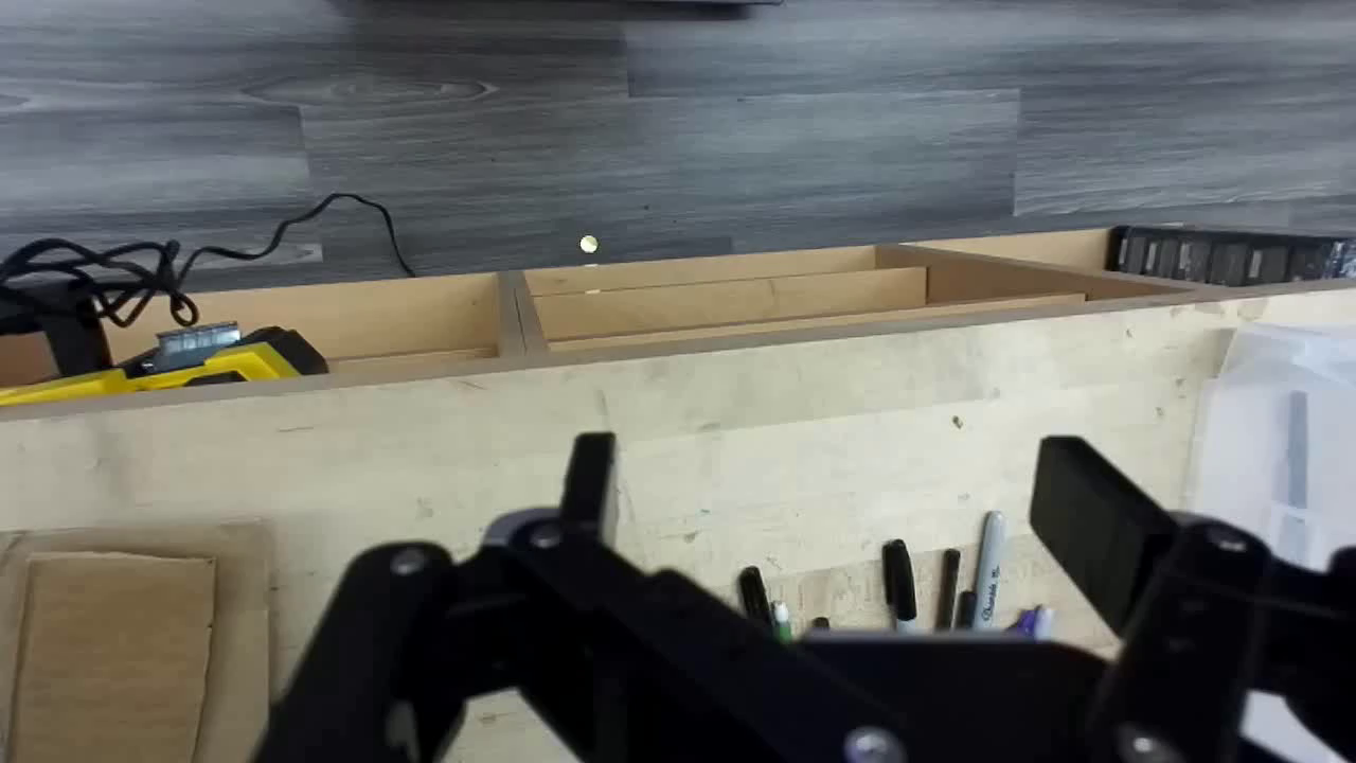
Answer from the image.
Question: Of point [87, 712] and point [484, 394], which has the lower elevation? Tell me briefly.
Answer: Point [484, 394] is lower.

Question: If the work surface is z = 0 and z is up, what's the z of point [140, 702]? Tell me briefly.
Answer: It's 1 in up.

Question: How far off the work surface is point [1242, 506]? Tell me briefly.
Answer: It's 0 in up.

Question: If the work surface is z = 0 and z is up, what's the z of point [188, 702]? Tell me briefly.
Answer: It's 1 in up.

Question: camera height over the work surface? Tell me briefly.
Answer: The camera is at 15 in.

